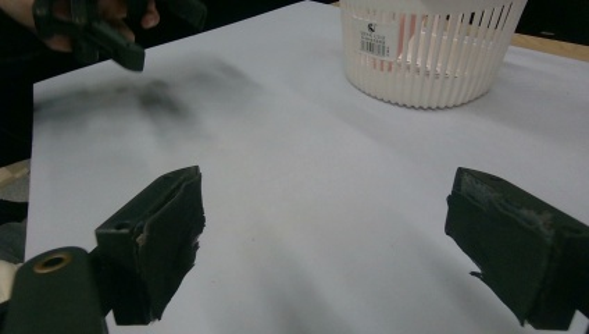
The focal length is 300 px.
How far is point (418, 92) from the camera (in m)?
0.261
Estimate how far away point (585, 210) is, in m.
0.177
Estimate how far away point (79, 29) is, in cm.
22.1
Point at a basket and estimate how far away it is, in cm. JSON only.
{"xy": [431, 49], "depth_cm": 24.0}
